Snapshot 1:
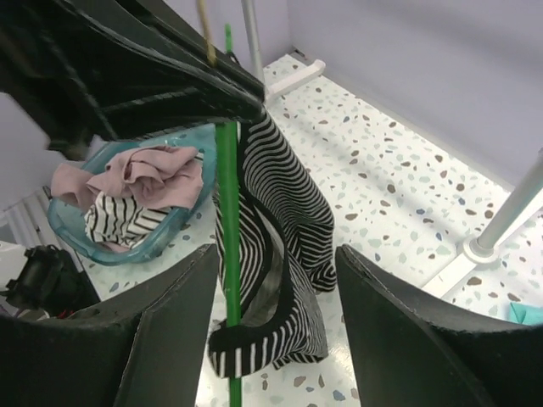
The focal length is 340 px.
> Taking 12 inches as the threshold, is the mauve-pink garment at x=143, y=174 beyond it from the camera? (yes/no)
Yes
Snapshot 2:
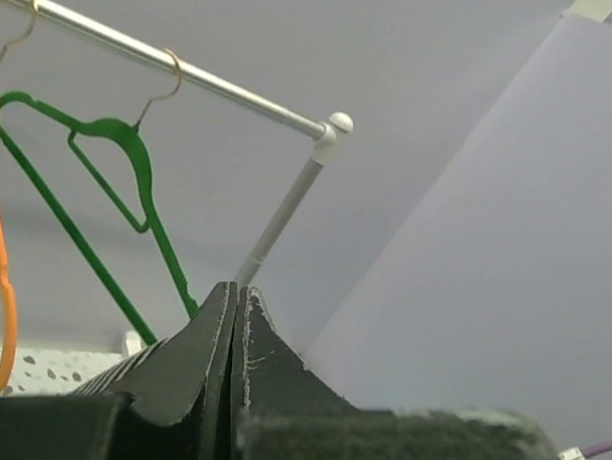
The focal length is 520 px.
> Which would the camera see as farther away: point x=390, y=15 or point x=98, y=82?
point x=390, y=15
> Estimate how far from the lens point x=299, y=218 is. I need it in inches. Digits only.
38.5
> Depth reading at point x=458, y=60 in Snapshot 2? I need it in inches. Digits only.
36.4
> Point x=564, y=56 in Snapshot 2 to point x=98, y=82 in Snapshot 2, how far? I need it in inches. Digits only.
32.5
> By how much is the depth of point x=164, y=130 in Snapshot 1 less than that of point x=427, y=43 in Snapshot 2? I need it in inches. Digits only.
26.9
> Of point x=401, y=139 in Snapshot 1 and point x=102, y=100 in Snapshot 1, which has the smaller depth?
point x=102, y=100 in Snapshot 1
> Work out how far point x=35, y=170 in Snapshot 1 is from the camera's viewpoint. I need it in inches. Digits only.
28.4
